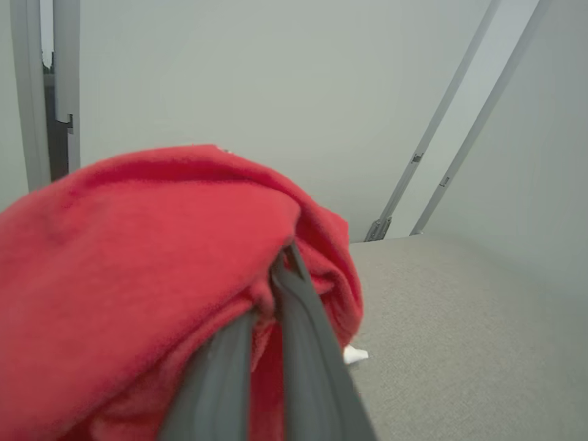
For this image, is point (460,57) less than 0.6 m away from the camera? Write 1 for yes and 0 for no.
0

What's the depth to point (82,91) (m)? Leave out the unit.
0.44

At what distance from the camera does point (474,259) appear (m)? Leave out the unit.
0.76

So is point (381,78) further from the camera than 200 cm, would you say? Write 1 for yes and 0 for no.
0

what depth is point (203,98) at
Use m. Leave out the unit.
0.57

